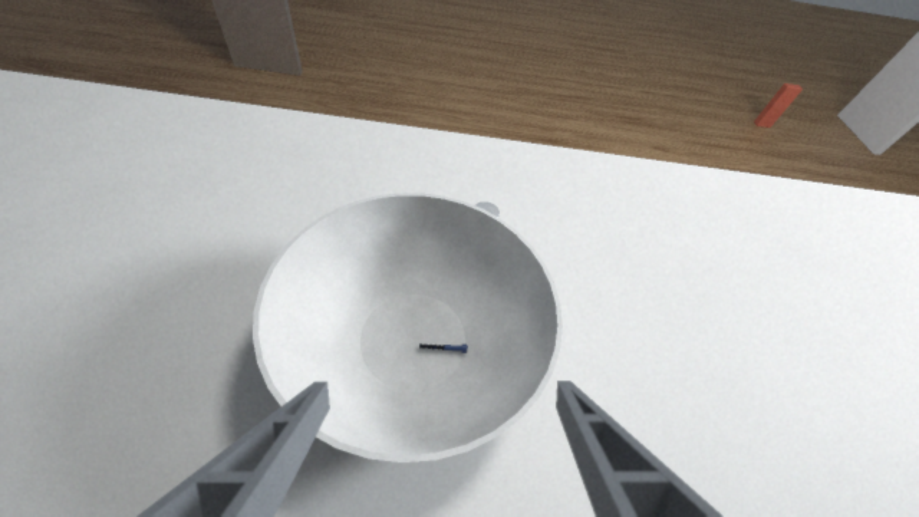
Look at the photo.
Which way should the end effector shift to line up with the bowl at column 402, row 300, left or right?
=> left
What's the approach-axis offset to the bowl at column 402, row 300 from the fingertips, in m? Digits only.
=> 0.16
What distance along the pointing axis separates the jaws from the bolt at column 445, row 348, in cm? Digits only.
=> 13
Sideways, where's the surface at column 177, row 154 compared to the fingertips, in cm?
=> 26 left
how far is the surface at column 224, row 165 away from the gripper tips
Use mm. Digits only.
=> 345
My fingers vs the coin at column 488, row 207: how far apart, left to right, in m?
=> 0.03 right
